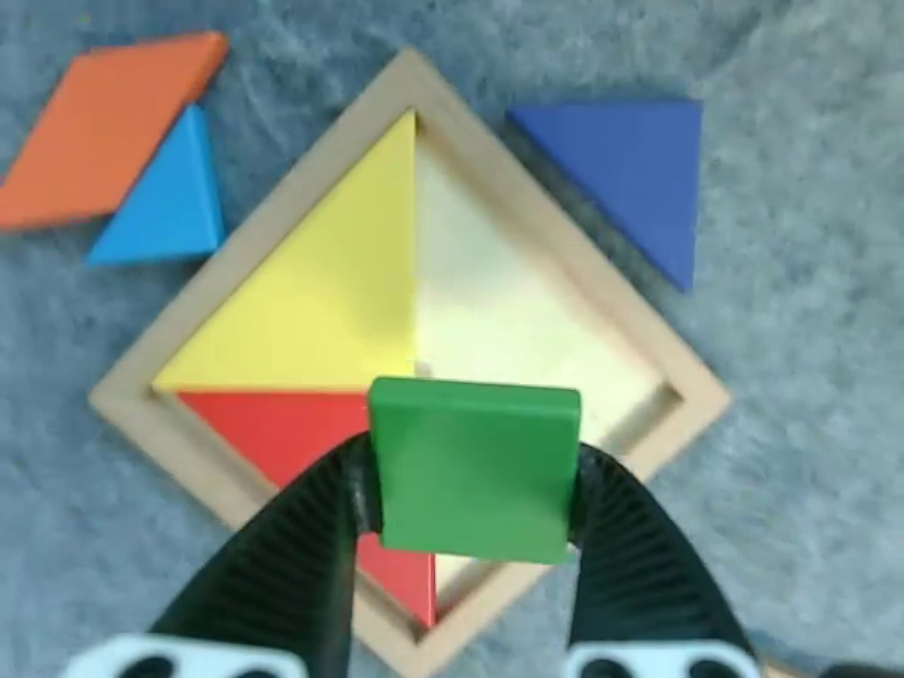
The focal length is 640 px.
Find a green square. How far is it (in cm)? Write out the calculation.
Position in the image: (473, 468)
Opposite edges: (345, 462), (576, 477)
Apparent size = sqrt((576 - 345)^2 + (477 - 462)^2) = 231 px
Actual size ≈ 4.0 cm
Distance from the camera = focal length * actual size / apparent size = 640 * 4.0 / 231 = 11.1 cm
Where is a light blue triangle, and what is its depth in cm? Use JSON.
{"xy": [163, 198], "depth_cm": 15.6}
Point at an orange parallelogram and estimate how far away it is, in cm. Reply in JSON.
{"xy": [105, 105], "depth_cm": 15.2}
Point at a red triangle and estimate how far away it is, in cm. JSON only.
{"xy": [290, 424], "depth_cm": 16.6}
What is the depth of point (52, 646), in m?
0.19
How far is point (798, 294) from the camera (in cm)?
17.3
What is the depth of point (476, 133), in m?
0.16
